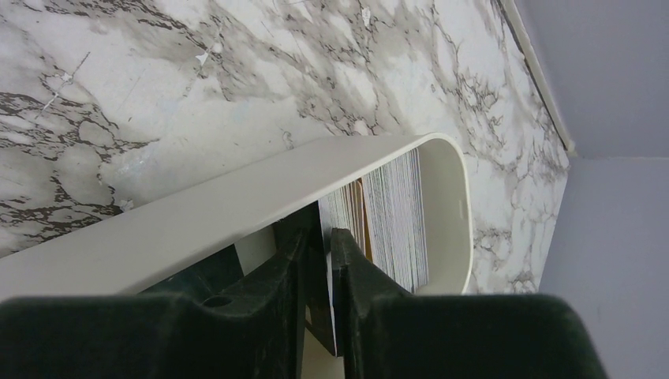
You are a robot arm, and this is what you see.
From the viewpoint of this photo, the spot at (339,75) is 22 cm away.
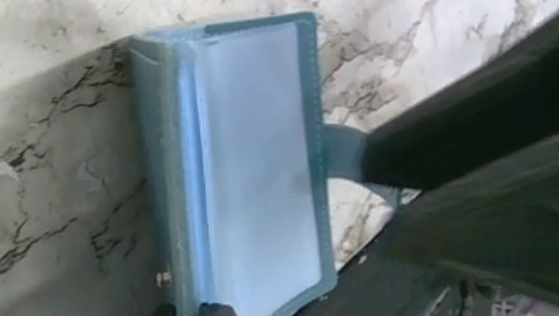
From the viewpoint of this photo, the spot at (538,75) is 19 cm away.
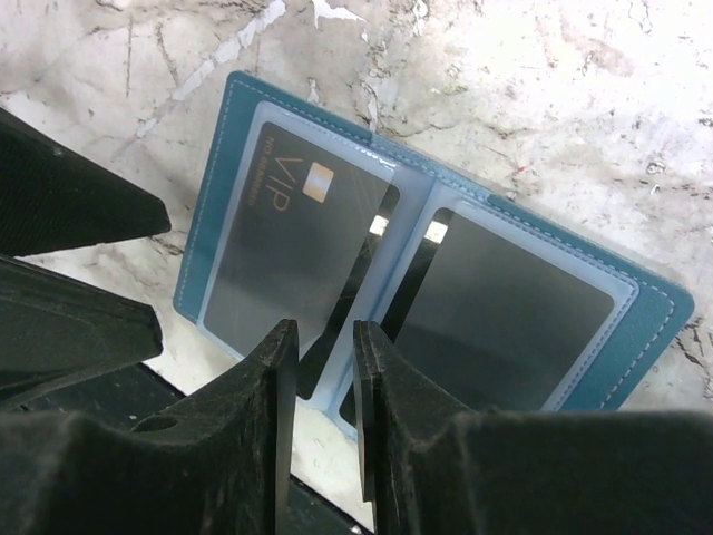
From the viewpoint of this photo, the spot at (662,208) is 12 cm away.
